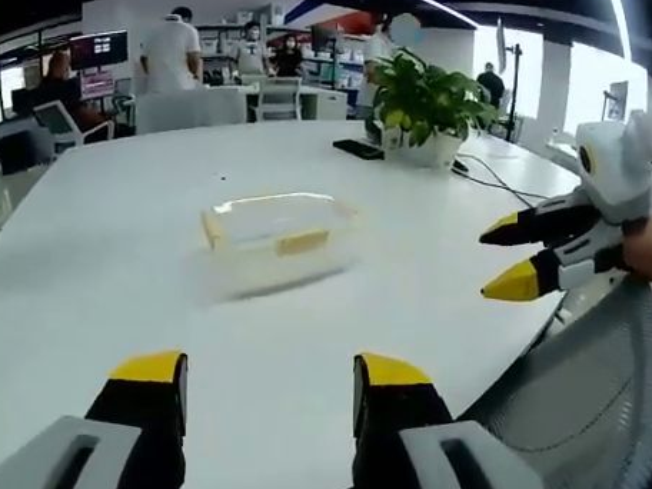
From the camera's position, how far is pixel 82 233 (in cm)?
37.4

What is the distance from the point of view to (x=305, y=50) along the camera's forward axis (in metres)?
4.520

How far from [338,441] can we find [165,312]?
0.218 metres

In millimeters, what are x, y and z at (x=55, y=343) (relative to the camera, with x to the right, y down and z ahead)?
(-272, 115, 207)

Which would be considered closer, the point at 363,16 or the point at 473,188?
the point at 473,188

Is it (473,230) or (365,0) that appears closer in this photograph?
(473,230)

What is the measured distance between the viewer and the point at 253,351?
0.269 m

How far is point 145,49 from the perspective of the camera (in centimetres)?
185.9

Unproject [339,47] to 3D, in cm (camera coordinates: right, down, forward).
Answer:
(34.5, -312.2, 413.9)

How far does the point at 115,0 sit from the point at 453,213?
6.326m

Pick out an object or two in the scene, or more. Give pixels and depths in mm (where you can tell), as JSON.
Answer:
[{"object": "white round table", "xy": [79, 292], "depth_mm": 276}, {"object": "potted plant", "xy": [426, 106], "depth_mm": 726}, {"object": "clear plastic food container", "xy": [269, 238]}, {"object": "mesh office chair", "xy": [592, 391]}, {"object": "dark phone", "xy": [361, 147], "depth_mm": 876}]

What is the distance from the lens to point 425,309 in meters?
0.345

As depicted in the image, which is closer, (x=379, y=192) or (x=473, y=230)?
(x=473, y=230)

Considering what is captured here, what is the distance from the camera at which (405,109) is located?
75.2 cm

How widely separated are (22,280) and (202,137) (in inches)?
30.67

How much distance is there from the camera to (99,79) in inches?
84.99

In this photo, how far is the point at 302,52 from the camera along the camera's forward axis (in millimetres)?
4489

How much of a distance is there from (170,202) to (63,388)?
394 mm
